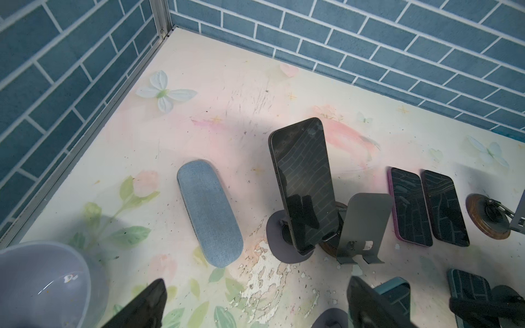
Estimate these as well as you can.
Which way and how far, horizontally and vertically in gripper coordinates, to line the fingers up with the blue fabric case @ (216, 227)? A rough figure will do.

Left: 54 mm and down: 88 mm.

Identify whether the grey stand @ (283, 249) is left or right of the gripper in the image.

Right.

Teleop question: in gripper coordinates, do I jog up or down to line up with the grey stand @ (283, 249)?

Down.

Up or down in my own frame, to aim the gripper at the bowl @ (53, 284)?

Down.

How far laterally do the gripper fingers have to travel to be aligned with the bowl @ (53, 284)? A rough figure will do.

Left: 247 mm.

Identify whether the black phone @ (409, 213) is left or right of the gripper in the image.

Right.

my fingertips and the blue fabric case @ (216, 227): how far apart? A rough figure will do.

180 mm.

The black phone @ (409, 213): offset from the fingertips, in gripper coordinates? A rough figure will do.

Right: 309 mm, down: 132 mm and forward: 232 mm.

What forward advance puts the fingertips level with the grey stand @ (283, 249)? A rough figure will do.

158 mm.

